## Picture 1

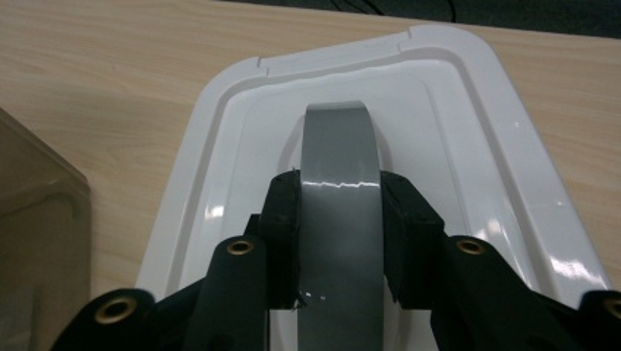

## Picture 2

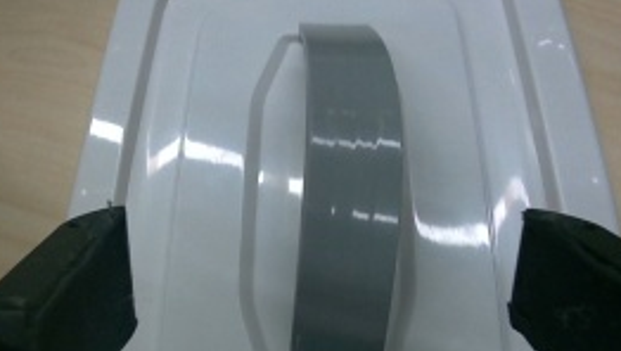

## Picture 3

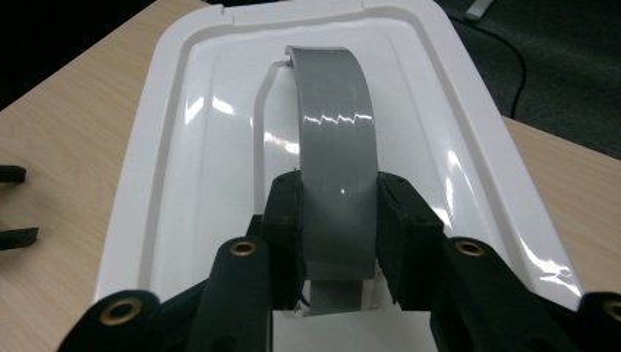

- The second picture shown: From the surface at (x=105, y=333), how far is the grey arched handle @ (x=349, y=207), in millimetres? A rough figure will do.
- 68 millimetres
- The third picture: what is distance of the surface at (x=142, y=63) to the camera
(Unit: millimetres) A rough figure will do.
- 496 millimetres
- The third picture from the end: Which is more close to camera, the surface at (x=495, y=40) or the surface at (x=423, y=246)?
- the surface at (x=423, y=246)
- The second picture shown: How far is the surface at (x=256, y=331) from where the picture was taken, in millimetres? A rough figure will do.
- 158 millimetres
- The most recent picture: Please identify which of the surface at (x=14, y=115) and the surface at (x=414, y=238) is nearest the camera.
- the surface at (x=414, y=238)
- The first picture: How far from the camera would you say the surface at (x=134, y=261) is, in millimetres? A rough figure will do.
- 182 millimetres
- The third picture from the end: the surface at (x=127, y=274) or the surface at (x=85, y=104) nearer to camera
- the surface at (x=127, y=274)
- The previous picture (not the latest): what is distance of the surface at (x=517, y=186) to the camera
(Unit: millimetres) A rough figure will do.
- 172 millimetres
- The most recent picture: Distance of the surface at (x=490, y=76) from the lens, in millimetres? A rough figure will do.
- 1291 millimetres
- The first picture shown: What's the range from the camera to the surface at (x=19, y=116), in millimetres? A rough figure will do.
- 253 millimetres
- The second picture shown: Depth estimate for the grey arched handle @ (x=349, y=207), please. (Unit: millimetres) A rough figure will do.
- 129 millimetres
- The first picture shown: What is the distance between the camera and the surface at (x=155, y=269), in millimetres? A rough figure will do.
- 173 millimetres
